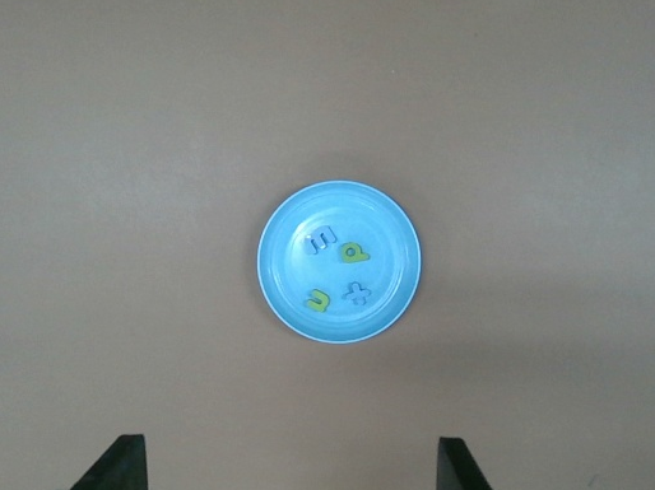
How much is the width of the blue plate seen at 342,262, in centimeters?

About 20.2 cm.

